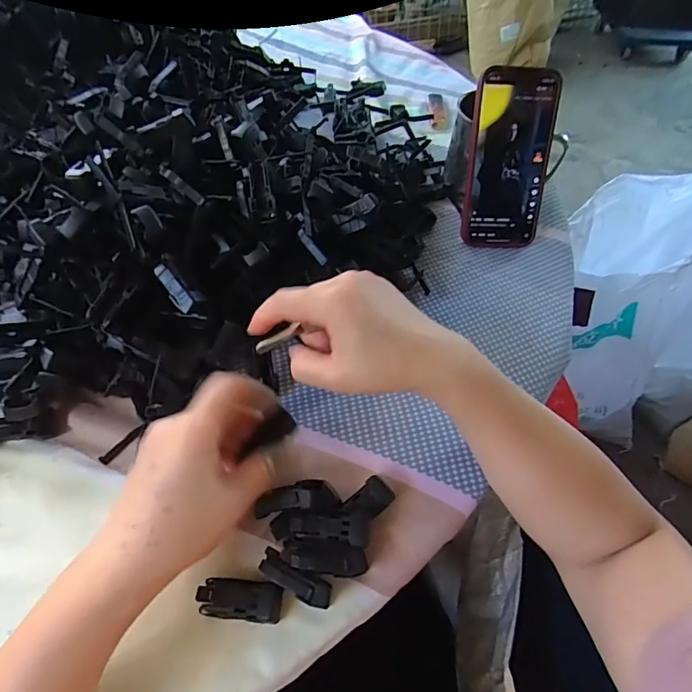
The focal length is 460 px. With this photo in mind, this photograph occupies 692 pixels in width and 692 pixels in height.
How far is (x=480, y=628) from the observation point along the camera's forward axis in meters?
0.472

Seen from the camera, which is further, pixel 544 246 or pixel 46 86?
pixel 544 246

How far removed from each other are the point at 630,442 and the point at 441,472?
1.138 meters

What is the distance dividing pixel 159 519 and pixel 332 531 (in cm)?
10.3

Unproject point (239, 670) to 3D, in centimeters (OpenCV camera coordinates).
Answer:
(-5.9, 18.0, 25.6)

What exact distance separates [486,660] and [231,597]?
0.988ft

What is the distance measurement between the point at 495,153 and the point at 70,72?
1.281 ft

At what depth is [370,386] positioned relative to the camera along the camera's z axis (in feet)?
0.908

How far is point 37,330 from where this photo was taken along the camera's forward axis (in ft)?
1.067

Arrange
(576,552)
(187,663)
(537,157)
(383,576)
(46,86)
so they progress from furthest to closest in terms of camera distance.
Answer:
(537,157)
(46,86)
(576,552)
(383,576)
(187,663)

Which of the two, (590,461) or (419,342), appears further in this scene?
(590,461)

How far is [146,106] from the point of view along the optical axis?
14.78 inches

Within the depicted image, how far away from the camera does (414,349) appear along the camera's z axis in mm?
273

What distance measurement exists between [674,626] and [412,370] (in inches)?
7.99

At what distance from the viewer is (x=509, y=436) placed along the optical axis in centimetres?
30.5

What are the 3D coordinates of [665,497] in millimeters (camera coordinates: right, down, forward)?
(846, 401, 1223)

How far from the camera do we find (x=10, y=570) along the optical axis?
27.5cm

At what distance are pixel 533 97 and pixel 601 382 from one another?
2.658ft

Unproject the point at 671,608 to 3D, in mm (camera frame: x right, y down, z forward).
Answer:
(189, 152, 268)

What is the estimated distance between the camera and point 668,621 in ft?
0.863

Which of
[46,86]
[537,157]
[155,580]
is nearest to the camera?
[155,580]

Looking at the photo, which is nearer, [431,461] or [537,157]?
[431,461]

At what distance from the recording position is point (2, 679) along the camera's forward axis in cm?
20.3
